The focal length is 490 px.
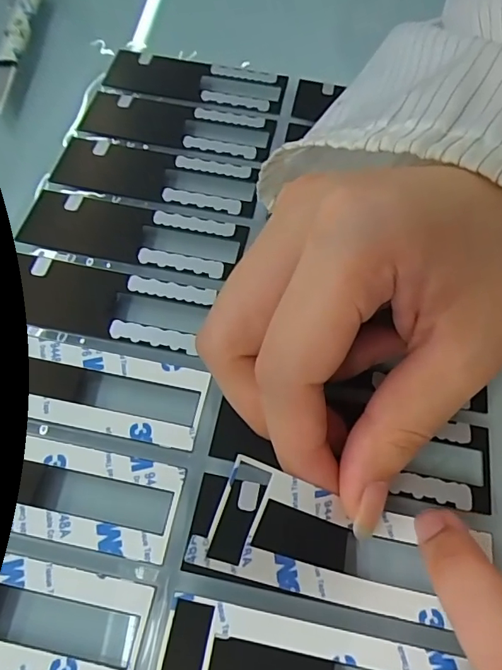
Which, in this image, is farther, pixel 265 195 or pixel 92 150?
pixel 92 150

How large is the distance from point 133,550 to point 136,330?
0.234ft

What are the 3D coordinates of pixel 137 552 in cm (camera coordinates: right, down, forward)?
(-3.2, 6.1, 13.9)

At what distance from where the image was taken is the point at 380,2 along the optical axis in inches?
21.60

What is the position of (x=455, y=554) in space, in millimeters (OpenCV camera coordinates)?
(51, 54, 122)

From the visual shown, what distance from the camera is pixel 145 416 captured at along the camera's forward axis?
15.9 centimetres

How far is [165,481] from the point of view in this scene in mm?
149

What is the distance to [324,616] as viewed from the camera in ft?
0.439

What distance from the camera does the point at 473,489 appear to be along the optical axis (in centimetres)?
15.2

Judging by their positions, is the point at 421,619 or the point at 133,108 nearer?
the point at 421,619

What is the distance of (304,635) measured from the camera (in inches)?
5.15

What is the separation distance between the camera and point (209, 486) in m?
0.149

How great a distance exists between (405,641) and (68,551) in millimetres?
95

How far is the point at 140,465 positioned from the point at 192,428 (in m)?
0.019

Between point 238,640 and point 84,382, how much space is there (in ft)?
0.294

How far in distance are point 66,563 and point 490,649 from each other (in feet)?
0.351

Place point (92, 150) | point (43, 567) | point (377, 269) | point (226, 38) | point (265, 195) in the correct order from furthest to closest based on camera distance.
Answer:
point (226, 38), point (92, 150), point (265, 195), point (43, 567), point (377, 269)

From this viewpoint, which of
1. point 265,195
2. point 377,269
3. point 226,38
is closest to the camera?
point 377,269

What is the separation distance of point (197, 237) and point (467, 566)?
143 mm

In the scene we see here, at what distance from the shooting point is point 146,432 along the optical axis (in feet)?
0.511

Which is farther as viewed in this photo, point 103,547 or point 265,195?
point 265,195

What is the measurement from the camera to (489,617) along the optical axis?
10.6 cm

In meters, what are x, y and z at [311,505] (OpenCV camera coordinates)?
(0.016, 0.046, 0.133)
